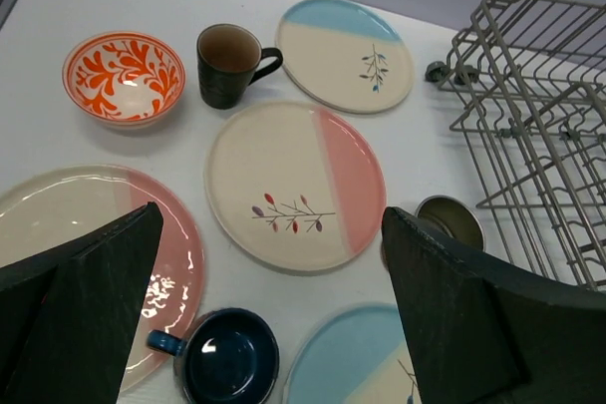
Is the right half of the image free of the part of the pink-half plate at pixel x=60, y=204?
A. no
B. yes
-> B
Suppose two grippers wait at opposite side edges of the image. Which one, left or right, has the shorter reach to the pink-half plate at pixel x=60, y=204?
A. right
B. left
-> B
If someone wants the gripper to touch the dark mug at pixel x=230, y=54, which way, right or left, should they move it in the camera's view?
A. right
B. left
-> B
